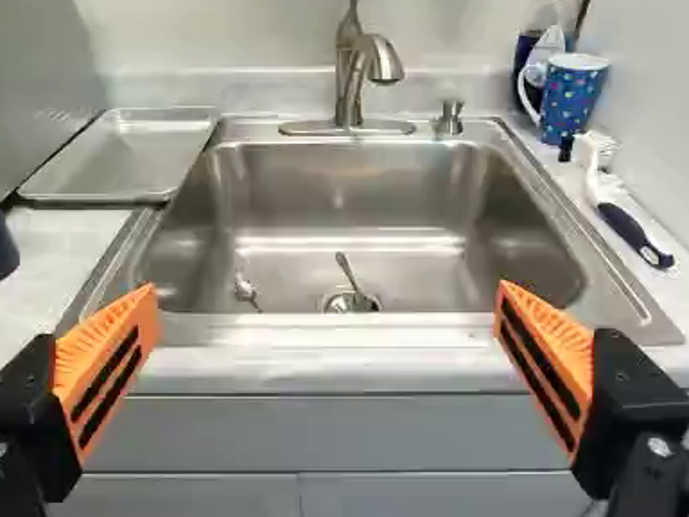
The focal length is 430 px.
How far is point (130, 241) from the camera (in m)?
0.524
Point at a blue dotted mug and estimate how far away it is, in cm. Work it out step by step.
Location: (571, 79)
Edges: (553, 57), (587, 125)
Apparent span = sqrt((587 - 553)^2 + (125 - 57)^2) = 76 px
Real span: about 12.1 cm
Depth = focal length * real span / apparent span = 430 * 12.1 / 76 = 68.5 cm
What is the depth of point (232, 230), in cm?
78.0
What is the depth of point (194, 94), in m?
0.821
